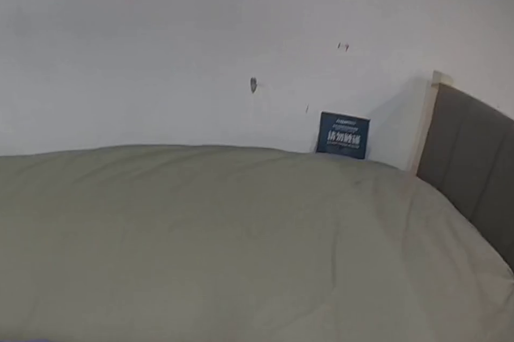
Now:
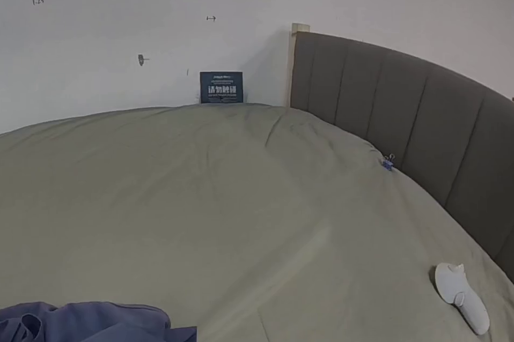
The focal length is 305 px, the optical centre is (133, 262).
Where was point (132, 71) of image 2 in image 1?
[240, 98]
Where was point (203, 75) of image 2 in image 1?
[325, 117]
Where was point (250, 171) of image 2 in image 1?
[385, 306]
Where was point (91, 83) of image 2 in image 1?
[190, 105]
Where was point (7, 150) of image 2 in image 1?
[76, 182]
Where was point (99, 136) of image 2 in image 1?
[193, 189]
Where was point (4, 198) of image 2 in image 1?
[54, 274]
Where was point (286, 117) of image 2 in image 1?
[420, 197]
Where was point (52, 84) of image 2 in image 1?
[142, 100]
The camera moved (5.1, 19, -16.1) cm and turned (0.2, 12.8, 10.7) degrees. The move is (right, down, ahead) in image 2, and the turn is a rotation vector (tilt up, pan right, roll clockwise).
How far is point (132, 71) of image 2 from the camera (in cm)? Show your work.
Match in image 1: (240, 98)
Lens distortion: too large to triangulate
Depth ~ 99.6 cm
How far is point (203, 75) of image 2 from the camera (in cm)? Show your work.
Match in image 1: (325, 117)
Lens distortion: too large to triangulate
Depth ~ 102.0 cm
